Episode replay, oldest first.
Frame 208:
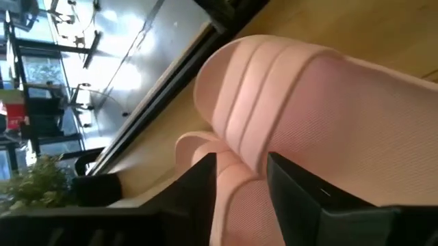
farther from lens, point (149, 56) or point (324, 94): point (149, 56)
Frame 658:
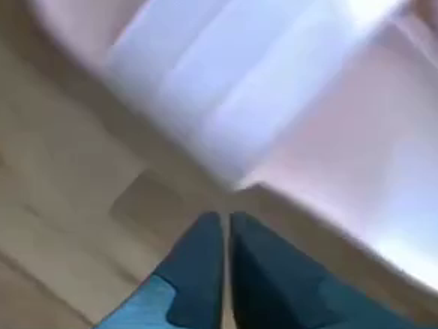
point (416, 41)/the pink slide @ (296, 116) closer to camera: the pink slide @ (296, 116)
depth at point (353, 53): 16.9 cm
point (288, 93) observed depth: 17.2 cm
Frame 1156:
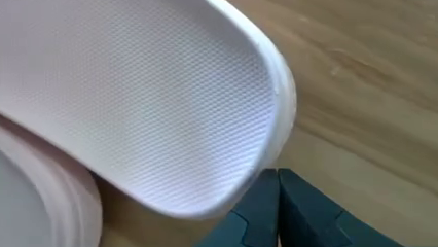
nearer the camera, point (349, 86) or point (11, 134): point (349, 86)
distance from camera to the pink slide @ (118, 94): 13.8 cm
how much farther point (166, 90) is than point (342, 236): 7.0 cm
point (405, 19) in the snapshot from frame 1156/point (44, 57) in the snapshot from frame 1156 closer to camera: point (405, 19) in the snapshot from frame 1156
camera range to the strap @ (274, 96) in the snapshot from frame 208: 15.7 cm
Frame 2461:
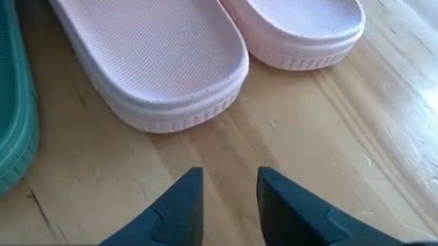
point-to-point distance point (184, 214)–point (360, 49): 19.2 cm
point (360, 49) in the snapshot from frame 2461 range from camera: 21.6 cm
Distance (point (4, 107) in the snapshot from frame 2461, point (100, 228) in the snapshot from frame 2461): 6.5 cm
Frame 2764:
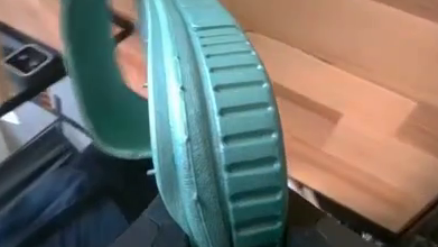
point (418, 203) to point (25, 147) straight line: 239.9 cm
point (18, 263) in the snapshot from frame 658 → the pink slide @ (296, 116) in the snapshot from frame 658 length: 17.3 cm
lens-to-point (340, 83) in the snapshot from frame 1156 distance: 12.2 cm
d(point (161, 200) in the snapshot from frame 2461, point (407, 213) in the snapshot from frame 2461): 14.8 cm
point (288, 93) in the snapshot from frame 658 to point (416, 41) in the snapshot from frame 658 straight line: 9.1 cm
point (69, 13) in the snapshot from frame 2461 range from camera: 15.1 cm
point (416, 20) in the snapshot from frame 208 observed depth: 13.8 cm
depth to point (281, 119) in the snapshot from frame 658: 17.3 cm
